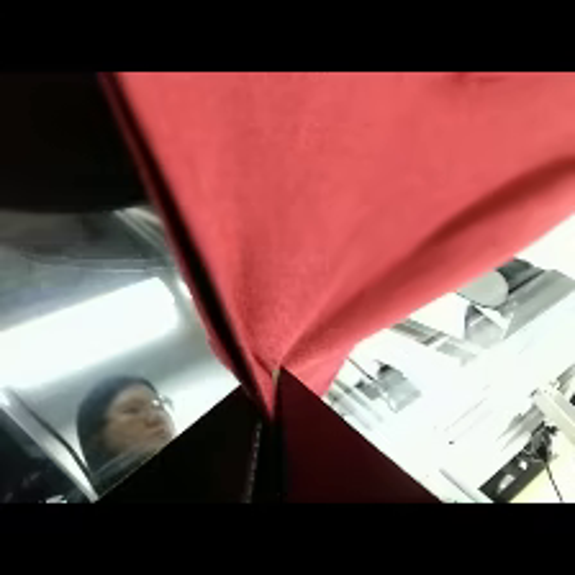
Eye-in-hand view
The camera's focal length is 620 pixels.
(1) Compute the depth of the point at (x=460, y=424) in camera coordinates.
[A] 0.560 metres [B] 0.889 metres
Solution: [A]
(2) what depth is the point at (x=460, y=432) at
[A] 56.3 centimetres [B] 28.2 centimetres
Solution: [A]
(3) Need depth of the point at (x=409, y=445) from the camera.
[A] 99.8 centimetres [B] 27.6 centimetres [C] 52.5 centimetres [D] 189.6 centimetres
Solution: [C]
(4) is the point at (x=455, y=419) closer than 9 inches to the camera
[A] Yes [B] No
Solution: [B]
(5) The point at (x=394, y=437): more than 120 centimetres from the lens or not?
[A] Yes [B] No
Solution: [B]
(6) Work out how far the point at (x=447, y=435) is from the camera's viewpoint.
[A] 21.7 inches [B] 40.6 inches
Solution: [A]
